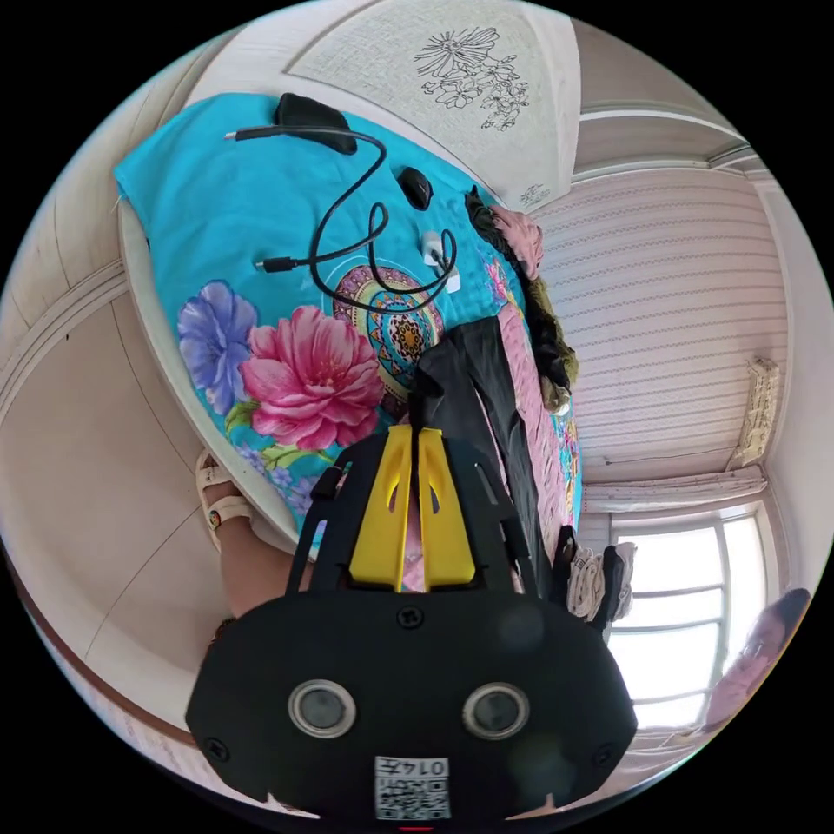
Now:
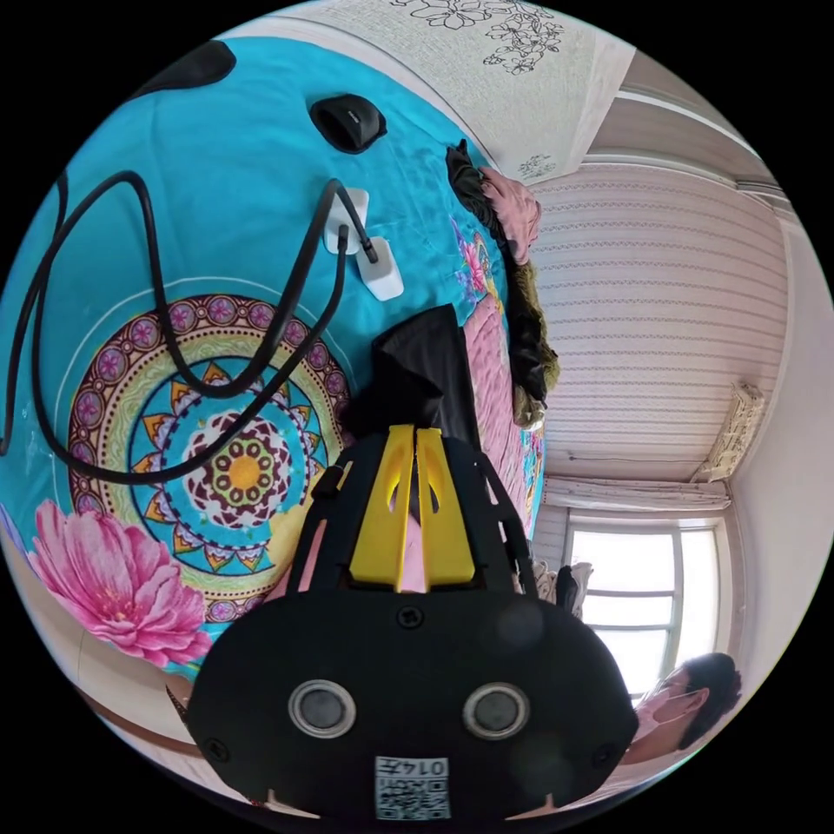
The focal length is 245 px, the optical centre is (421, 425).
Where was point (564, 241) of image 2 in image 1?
[570, 257]
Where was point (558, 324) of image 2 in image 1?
[576, 333]
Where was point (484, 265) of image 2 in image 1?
[503, 281]
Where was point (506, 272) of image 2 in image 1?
[522, 287]
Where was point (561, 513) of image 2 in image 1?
[604, 520]
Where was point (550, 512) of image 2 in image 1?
[593, 520]
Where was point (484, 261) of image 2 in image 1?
[503, 278]
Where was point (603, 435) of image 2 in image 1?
[635, 435]
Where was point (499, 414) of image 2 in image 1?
[530, 390]
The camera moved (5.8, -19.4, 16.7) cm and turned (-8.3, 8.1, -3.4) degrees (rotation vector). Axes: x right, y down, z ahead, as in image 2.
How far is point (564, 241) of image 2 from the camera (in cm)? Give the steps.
Match in image 1: (570, 257)
Lens distortion: too large to triangulate
Depth by eye: about 133.1 cm
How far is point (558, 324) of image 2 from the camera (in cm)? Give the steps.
Match in image 1: (576, 333)
Lens distortion: too large to triangulate
Depth by eye: about 180.0 cm
